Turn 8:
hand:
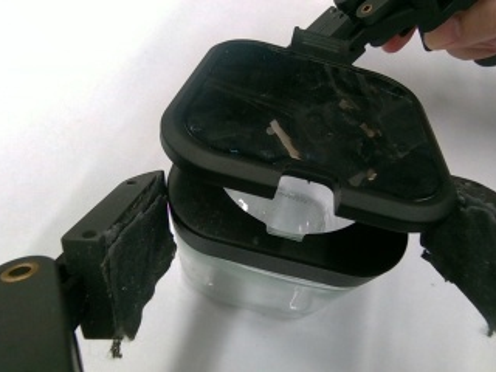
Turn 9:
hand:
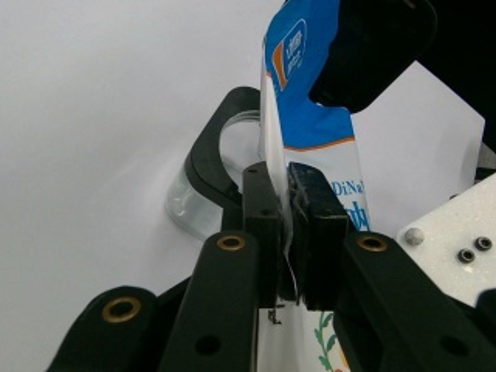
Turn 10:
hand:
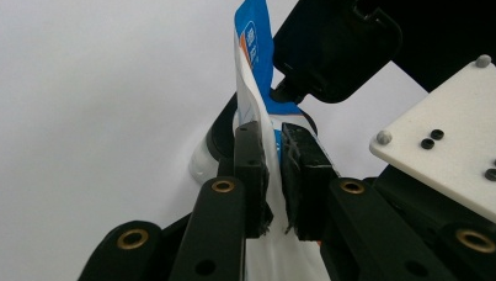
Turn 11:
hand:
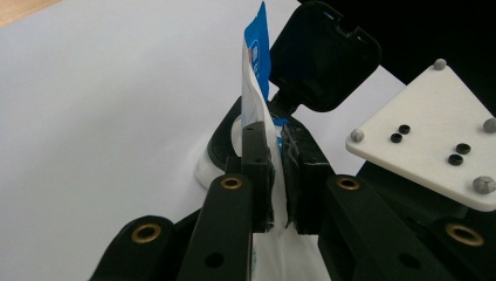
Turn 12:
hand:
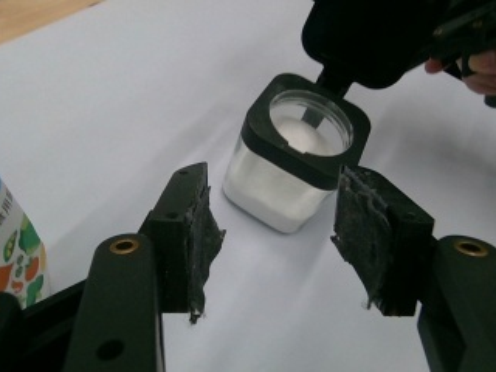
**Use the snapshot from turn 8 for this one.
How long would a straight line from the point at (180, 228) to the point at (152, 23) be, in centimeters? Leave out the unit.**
22.8

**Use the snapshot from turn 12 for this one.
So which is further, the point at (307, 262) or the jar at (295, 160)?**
point at (307, 262)

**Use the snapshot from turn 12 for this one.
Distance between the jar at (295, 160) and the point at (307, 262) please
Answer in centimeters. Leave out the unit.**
9.2

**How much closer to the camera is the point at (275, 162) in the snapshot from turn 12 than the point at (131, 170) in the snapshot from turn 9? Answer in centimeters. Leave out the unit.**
3.9

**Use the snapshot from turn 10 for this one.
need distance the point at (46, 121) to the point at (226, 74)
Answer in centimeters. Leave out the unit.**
17.9

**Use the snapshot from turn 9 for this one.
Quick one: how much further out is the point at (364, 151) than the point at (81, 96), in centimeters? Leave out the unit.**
9.2

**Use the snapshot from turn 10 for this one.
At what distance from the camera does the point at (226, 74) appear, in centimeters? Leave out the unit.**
30.6

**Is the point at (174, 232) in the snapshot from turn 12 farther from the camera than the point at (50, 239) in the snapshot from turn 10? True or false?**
false

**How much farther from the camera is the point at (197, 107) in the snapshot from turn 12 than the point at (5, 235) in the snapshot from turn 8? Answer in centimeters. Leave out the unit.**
14.2

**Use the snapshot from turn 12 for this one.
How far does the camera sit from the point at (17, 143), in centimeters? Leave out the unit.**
24.2

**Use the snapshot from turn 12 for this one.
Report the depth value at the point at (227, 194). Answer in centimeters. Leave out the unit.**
25.4

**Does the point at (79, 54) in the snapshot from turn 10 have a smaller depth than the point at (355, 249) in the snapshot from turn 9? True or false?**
false

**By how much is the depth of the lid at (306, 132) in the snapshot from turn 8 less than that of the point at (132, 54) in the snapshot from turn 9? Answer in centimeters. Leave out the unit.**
19.3

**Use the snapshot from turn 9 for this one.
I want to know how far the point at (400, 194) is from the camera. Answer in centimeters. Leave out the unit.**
33.6

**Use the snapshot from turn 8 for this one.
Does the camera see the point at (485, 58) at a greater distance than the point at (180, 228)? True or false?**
true

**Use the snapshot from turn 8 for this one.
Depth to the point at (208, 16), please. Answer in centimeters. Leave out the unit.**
27.0

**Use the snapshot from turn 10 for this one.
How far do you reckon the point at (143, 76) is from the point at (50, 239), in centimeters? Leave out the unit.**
15.9

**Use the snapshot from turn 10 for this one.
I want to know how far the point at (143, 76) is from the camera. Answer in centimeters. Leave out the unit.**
26.4

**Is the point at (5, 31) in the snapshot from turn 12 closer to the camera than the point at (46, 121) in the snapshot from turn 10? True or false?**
false

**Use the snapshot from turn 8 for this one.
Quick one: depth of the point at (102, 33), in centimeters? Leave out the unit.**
24.7

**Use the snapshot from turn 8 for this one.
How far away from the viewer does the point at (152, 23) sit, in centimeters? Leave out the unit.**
25.8

